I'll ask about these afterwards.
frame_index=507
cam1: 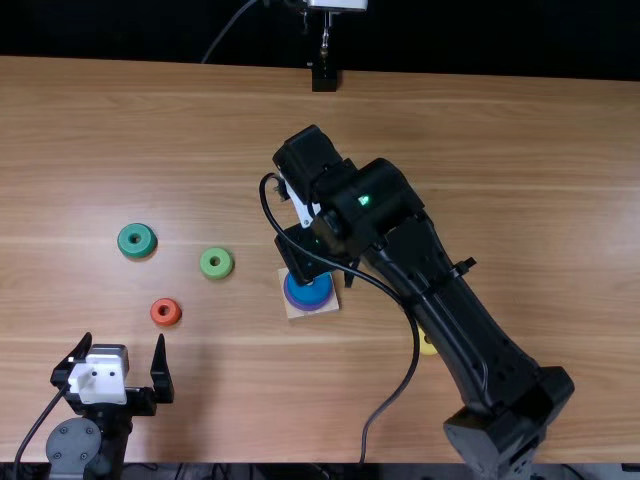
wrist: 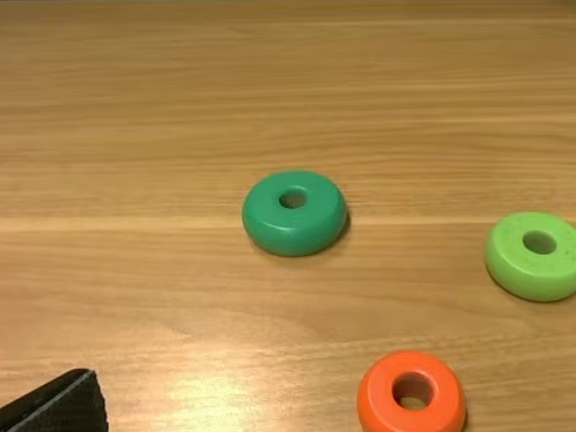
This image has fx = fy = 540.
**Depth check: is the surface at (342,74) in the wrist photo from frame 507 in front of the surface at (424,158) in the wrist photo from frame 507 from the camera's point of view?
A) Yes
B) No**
B

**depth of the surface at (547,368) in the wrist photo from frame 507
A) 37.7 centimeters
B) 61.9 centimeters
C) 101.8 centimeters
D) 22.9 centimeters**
D

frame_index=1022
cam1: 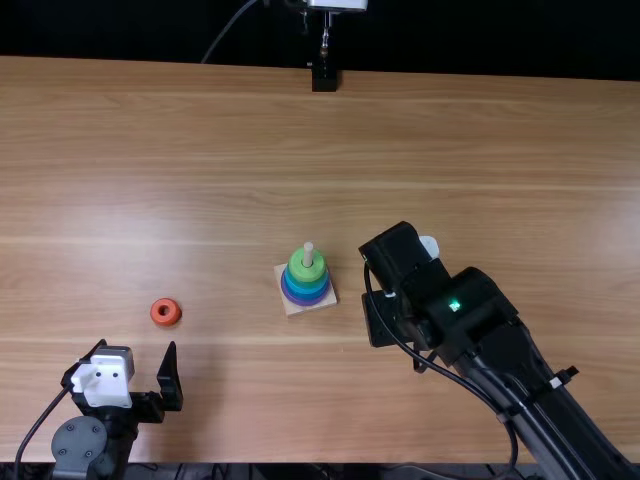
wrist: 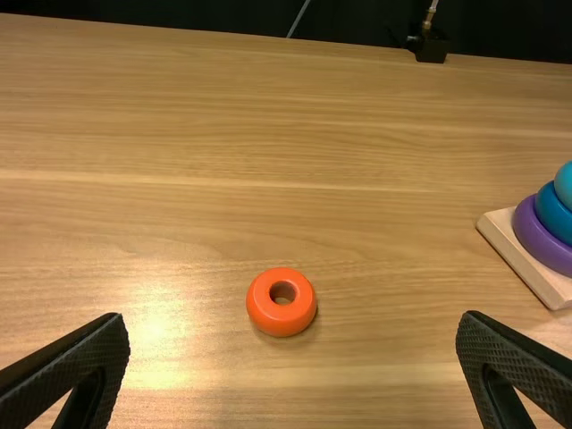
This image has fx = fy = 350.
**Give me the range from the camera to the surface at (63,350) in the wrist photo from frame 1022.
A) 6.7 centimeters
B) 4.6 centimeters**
A

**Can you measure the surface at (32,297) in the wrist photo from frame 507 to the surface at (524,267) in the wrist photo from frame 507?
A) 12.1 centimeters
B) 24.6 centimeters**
B

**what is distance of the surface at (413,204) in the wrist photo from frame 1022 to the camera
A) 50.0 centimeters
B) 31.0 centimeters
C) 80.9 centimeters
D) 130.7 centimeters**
B

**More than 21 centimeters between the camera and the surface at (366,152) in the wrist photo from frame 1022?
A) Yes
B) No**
A

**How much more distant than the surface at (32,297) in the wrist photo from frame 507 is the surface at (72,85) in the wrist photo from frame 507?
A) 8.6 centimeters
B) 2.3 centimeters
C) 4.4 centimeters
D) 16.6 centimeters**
D

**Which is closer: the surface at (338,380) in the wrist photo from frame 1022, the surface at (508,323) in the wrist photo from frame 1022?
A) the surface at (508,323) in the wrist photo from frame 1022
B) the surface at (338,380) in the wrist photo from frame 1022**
B

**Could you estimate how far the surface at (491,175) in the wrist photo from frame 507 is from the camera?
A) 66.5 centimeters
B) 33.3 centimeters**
B

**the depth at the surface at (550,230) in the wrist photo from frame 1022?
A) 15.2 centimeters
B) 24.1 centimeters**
B

